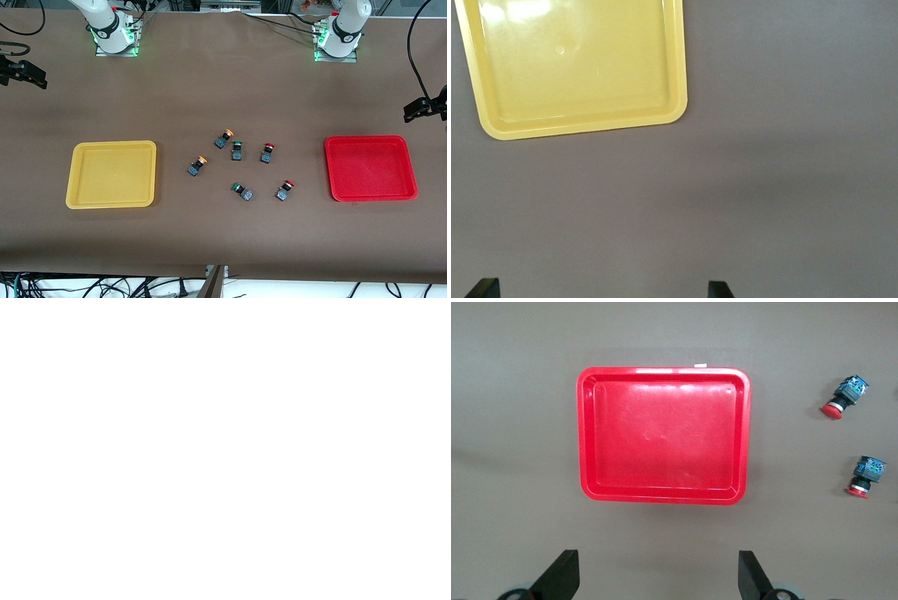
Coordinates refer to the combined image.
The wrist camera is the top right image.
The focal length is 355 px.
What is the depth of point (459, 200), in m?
0.627
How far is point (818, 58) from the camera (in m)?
0.586
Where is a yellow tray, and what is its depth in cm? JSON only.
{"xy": [574, 38], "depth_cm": 56.3}
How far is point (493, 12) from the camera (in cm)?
54.7
